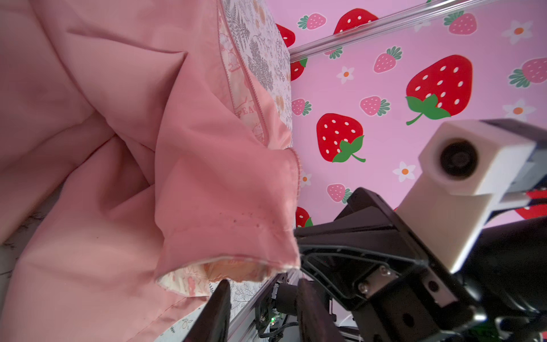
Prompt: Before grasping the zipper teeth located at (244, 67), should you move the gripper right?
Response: no

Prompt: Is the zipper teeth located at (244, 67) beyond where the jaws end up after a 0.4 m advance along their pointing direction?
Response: no

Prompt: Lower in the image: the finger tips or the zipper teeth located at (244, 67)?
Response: the finger tips

